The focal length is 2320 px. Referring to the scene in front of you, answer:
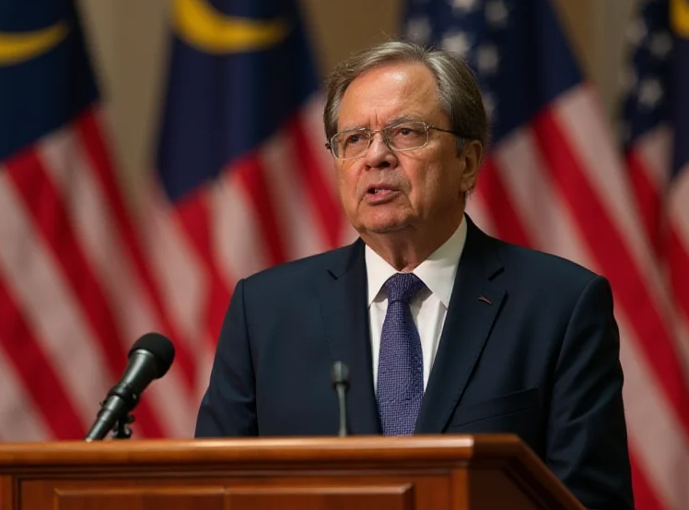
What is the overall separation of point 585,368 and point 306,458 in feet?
5.38

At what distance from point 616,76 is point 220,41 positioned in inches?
81.5

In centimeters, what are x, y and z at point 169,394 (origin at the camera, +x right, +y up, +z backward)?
(-76, -60, -1004)

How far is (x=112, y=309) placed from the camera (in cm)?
997

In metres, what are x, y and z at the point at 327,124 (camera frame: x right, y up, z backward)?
(-0.04, 0.33, -5.91)

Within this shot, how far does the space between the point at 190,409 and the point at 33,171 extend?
124 cm

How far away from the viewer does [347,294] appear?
563cm

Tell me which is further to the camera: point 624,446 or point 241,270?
point 241,270

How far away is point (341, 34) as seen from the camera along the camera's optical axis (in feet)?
37.0

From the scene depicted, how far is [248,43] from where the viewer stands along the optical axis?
983 centimetres

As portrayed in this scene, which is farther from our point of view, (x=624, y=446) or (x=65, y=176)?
(x=65, y=176)

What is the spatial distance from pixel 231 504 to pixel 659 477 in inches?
229

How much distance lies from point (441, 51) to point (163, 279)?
4.44 meters

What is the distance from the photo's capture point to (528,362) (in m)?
5.24

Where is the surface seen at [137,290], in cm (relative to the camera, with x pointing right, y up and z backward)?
(-91, -15, -1019)

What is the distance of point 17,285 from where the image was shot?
31.3 ft

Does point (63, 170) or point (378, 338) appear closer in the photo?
point (378, 338)

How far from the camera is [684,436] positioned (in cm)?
950

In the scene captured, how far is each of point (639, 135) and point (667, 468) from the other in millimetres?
1678

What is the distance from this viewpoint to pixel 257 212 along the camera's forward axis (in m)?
9.83

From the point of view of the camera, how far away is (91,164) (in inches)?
390
